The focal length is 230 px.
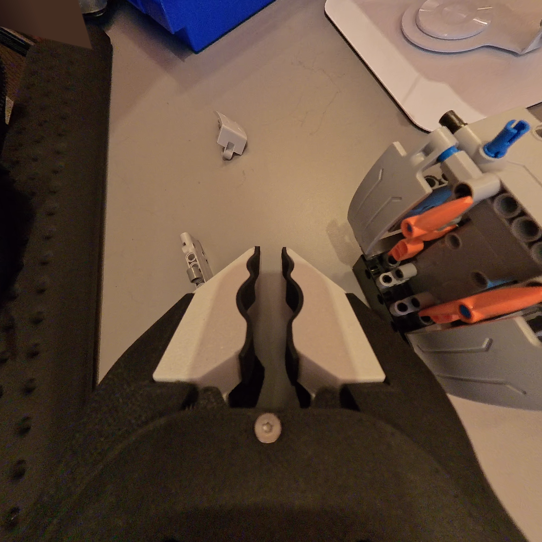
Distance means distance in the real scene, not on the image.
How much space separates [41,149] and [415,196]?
0.303m

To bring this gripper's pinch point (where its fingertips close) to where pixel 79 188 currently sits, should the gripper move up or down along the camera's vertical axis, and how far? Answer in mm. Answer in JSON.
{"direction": "up", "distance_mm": 56}

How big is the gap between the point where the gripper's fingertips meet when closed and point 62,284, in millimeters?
155

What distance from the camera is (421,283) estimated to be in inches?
4.54

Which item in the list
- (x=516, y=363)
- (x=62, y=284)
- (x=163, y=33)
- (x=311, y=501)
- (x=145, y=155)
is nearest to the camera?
(x=311, y=501)

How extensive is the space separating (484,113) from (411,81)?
0.066m

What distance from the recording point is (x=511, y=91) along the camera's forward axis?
18.2cm

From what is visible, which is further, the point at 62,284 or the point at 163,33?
the point at 163,33

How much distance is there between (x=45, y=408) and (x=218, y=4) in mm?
379

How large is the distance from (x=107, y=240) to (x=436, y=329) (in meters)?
0.239

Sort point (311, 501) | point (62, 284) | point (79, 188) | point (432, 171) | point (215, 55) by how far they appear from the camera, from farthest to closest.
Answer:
point (215, 55), point (79, 188), point (62, 284), point (432, 171), point (311, 501)

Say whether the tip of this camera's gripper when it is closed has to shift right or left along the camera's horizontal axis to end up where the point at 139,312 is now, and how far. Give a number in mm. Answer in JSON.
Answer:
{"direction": "left", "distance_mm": 99}

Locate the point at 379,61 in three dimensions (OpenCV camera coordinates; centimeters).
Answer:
(10.1, -19.4, 21.1)

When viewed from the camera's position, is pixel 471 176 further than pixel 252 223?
No

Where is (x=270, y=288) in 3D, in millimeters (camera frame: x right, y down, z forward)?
(-1, 12, 164)

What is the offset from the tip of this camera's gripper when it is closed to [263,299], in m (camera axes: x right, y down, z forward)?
(-0.006, 0.035, 0.009)

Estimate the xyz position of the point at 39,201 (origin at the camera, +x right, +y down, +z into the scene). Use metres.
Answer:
(-0.192, -0.057, 0.189)

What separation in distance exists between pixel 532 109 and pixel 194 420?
0.301m

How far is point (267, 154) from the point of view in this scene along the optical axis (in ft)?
0.657

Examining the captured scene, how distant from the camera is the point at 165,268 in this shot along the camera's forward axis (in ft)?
0.588

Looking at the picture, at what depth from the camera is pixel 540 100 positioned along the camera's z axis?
176 millimetres

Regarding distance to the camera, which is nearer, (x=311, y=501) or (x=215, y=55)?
(x=311, y=501)

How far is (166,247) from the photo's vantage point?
0.185 meters

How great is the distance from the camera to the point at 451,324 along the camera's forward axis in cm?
10.4

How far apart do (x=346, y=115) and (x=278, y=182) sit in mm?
89

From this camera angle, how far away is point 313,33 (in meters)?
0.240

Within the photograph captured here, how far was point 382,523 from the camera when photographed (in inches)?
1.49
